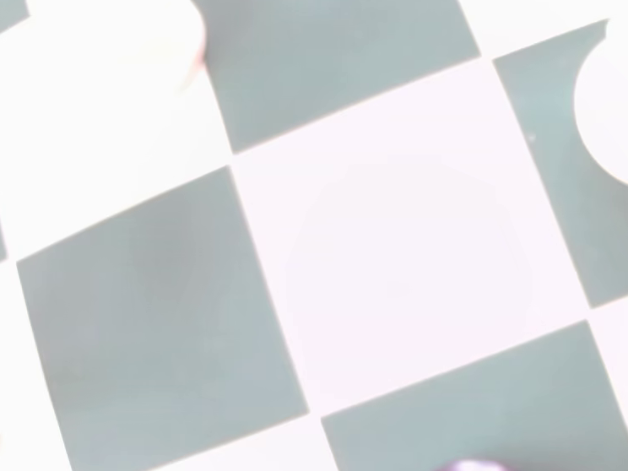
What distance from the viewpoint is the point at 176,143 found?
0.14 m

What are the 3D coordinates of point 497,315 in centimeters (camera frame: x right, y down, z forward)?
(2.3, 1.0, 12.7)

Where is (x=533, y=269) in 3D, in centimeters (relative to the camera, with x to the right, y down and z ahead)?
(2.7, 0.4, 12.7)

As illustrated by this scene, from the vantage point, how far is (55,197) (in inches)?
5.72

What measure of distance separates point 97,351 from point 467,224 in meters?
0.05

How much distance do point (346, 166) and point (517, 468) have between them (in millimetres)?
44

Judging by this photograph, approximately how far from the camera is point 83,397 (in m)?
0.14

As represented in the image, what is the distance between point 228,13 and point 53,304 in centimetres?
4.7

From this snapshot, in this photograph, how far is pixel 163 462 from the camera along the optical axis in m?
0.13

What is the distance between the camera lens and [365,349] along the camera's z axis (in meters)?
0.13

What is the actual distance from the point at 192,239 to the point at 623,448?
0.204 feet

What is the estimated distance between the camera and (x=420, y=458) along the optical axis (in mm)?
126

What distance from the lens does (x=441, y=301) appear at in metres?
0.13

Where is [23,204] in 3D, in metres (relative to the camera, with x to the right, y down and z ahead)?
(-0.043, -0.005, 0.146)

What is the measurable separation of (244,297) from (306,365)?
1.2 cm

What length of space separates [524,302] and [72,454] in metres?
0.06

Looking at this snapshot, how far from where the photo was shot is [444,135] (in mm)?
133

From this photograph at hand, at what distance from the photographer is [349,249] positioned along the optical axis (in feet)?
0.44
